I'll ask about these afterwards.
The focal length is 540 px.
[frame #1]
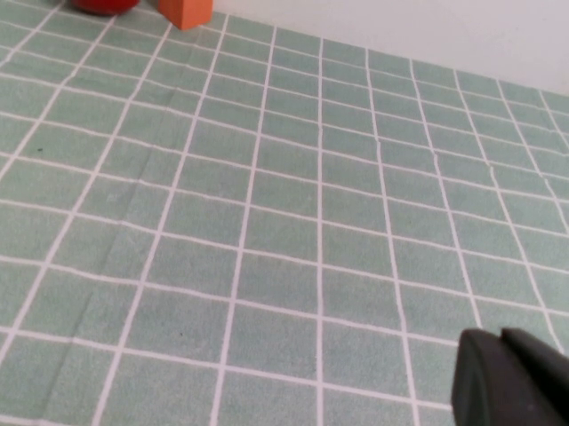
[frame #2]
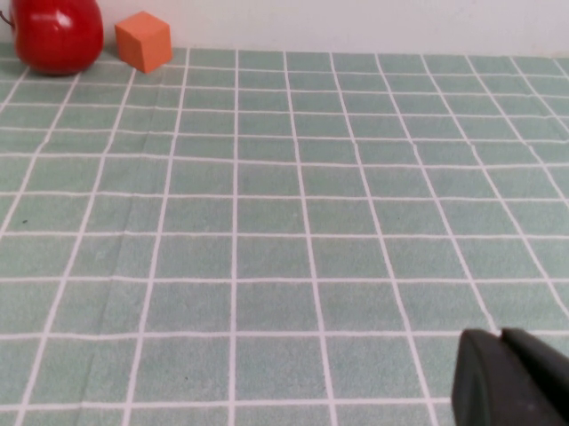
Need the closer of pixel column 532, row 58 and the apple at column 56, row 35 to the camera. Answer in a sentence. I'd say the apple at column 56, row 35.
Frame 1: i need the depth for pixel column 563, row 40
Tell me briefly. Roughly 0.564m from the viewpoint.
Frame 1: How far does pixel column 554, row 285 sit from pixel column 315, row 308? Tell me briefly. Close to 0.181m.
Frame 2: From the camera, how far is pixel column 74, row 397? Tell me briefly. Approximately 0.260m.
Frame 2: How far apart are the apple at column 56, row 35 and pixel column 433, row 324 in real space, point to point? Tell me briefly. Close to 0.375m.
